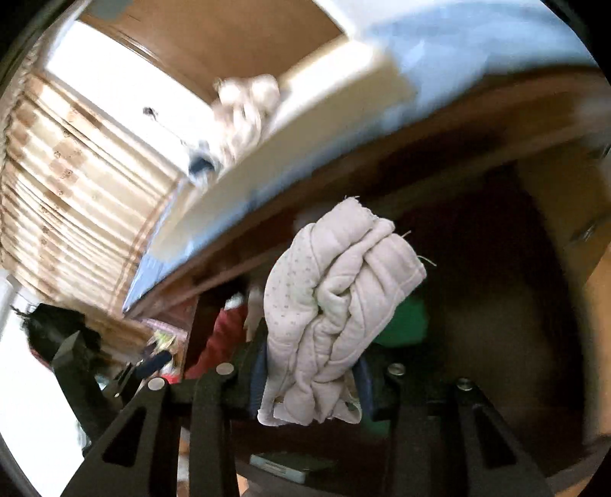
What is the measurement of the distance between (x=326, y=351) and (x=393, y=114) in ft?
0.364

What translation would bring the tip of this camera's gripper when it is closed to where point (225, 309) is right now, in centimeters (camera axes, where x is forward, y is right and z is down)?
(18.8, -11.9, 2.7)

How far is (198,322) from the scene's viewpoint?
0.317 m

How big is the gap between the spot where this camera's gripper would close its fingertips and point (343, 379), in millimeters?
39

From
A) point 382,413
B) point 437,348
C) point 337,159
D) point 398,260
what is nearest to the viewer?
point 382,413

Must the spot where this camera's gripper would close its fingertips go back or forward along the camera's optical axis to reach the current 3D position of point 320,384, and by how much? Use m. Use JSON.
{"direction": "back", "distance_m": 0.035}

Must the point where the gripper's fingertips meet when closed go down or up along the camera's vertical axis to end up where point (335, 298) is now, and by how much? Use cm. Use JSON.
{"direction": "up", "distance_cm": 2.4}

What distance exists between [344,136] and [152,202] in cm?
152.0

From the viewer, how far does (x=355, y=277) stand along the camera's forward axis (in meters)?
0.087

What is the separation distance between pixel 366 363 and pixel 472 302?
0.469 ft

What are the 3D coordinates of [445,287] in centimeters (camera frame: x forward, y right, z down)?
(18.4, 12.1, 2.1)

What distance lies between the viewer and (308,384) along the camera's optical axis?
0.305ft

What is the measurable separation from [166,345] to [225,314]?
207.1 cm

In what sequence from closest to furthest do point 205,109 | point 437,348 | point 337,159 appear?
point 337,159, point 437,348, point 205,109

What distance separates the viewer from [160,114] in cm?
96.1

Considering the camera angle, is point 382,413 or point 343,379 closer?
point 382,413

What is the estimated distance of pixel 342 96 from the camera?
0.299 ft

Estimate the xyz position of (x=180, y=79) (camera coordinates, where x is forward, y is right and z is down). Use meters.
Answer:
(0.849, -0.704, -1.007)

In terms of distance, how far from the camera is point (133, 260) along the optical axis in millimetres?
1427

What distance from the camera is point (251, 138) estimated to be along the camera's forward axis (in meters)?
0.240

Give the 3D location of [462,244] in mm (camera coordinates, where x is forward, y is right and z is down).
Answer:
(185, 142, -18)

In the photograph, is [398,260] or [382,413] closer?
[382,413]

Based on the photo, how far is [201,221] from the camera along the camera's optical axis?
0.181m

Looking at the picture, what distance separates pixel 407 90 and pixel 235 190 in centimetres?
12.2

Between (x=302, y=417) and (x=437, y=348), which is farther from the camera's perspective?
(x=437, y=348)

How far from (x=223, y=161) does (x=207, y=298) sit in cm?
20.6

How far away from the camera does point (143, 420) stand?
0.049 m
